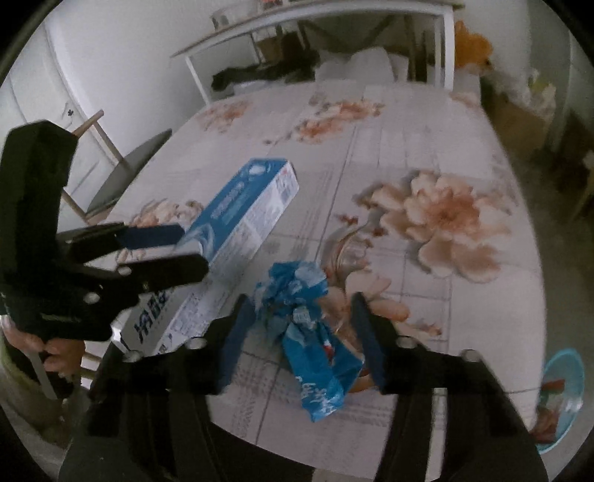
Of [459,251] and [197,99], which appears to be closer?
[459,251]

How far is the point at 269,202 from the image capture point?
7.22 inches

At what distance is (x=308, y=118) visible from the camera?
1.051 feet

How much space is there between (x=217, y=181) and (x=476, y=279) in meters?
0.29

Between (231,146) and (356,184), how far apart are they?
21.9 cm

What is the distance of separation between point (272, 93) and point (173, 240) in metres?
0.45

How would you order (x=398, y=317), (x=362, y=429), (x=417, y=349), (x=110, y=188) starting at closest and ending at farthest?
(x=417, y=349), (x=362, y=429), (x=398, y=317), (x=110, y=188)

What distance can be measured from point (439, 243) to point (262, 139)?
272mm

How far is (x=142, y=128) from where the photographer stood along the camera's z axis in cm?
100.8

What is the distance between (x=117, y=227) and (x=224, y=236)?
0.295ft

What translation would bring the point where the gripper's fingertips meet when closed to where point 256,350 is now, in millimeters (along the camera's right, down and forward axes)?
(-33, 36, 12)

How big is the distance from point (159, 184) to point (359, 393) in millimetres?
391

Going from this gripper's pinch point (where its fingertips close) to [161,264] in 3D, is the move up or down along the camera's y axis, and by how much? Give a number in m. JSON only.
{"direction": "up", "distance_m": 0.027}

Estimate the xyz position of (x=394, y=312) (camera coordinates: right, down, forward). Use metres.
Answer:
(0.060, 0.045, 0.137)

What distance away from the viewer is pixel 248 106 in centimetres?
43.7

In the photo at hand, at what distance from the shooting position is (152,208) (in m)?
0.28

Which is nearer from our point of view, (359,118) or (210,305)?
(210,305)

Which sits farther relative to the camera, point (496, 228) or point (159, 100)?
point (159, 100)

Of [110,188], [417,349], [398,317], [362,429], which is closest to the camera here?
[417,349]

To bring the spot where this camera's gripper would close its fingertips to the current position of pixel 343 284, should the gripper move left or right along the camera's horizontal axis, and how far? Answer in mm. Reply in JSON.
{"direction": "right", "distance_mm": 27}

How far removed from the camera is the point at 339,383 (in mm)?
98

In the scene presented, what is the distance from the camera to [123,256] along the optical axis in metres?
0.23

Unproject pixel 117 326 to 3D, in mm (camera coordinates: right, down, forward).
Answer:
(-199, 88, 174)

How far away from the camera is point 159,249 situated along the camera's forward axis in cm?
22.6

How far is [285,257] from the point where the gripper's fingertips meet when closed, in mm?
60

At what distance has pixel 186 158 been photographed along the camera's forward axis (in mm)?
345

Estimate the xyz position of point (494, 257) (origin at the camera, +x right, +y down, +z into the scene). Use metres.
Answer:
(0.152, 0.011, 0.135)
